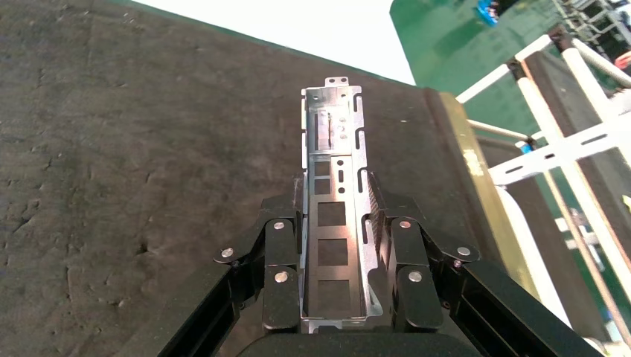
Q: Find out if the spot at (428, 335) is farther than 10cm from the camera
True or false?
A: False.
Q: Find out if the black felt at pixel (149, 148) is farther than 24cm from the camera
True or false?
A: False.
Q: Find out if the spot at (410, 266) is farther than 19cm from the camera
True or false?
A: False.
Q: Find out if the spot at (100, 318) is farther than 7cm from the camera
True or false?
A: True.
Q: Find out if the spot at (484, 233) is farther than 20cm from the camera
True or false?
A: True.
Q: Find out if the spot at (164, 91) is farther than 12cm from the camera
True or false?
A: True.
